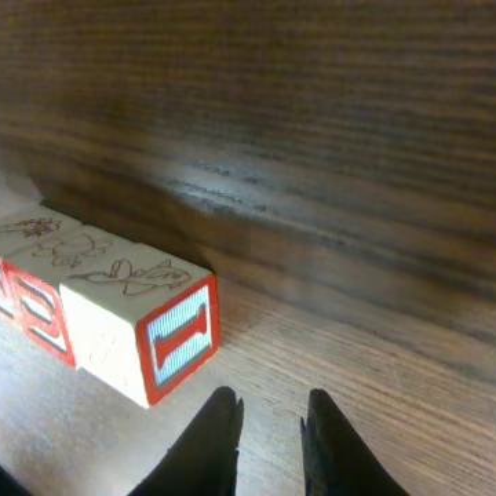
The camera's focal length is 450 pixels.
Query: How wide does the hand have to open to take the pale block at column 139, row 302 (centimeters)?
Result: Approximately 4.3 cm
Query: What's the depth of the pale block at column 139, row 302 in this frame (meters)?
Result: Approximately 0.113 m
